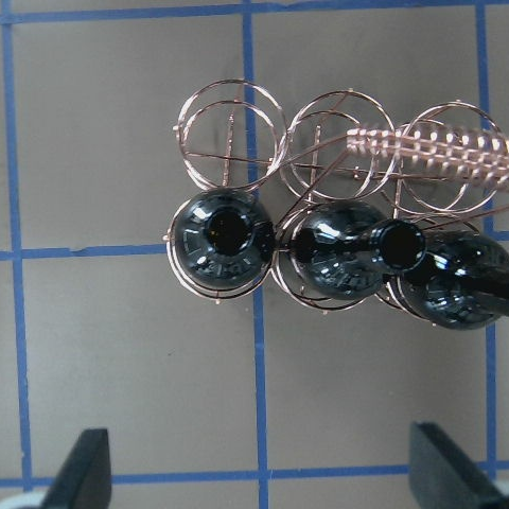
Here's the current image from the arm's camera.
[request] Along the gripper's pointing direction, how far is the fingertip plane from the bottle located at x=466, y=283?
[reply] 158 millimetres.
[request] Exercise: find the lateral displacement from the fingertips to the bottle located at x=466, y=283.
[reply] Right 146 millimetres.
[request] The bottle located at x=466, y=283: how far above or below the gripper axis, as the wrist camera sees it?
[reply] Up 25 millimetres.
